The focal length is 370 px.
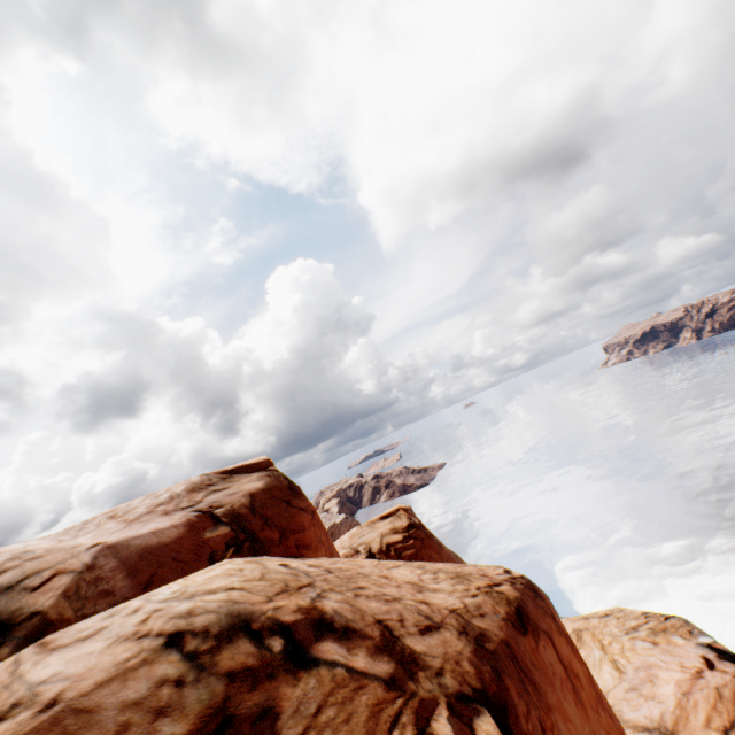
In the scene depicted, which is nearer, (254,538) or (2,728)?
(2,728)

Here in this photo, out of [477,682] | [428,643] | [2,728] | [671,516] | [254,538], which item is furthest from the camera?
[671,516]

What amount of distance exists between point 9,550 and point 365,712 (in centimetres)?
1078

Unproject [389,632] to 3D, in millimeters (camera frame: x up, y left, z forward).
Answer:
(-4350, -368, 6039)

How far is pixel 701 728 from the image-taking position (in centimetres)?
1075

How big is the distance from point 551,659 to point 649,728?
299 inches

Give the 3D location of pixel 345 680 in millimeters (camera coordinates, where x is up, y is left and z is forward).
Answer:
(-4118, 295, 4836)

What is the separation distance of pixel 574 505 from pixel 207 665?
7231 centimetres

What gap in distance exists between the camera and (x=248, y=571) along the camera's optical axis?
24.6ft

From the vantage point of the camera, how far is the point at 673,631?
46.4ft

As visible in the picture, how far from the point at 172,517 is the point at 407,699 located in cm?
959

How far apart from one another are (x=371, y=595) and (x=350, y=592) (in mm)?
418

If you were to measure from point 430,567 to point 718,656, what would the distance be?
1127 centimetres

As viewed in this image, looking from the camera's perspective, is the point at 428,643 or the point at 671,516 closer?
the point at 428,643

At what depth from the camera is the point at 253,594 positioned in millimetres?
6203

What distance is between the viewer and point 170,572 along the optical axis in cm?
904

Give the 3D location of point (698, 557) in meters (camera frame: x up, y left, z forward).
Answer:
(-20.23, -35.27, 39.12)

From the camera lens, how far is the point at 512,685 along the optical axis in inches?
240

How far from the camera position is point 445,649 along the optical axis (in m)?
6.03

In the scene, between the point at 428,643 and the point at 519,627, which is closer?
the point at 428,643

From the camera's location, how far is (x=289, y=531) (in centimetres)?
1286

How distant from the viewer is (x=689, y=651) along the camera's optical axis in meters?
13.0

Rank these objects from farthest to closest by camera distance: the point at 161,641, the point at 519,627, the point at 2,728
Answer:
the point at 519,627 → the point at 161,641 → the point at 2,728
